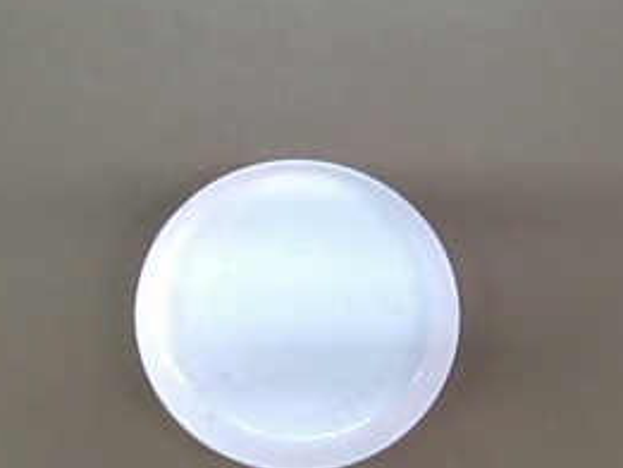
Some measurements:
[request] Distance, point [347, 180] to point [206, 118]? Report lengths in cm. Format: JSON
[reply] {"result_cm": 8.7}
[request] What depth does the camera see point [566, 17] at? Report lengths in cm. Format: JSON
[reply] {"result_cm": 51.2}
[request] is point [473, 118] closer than 20 centimeters to the camera
Format: JSON
[reply] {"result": false}
[request] Checking: how far is point [586, 53] from my camera right now? Report lengths in cm. Format: JSON
[reply] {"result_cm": 51.6}
[request] Let me check the distance from point [586, 53] to point [473, 118]. Report lengths in cm. Format: JSON
[reply] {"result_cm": 7.2}
[request] Point [347, 180] — depth? Report lengths in cm. Format: JSON
[reply] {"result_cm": 51.9}
[request] How far is point [607, 213] to point [299, 356]? Report lengths in cm. Format: JSON
[reply] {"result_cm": 19.8}
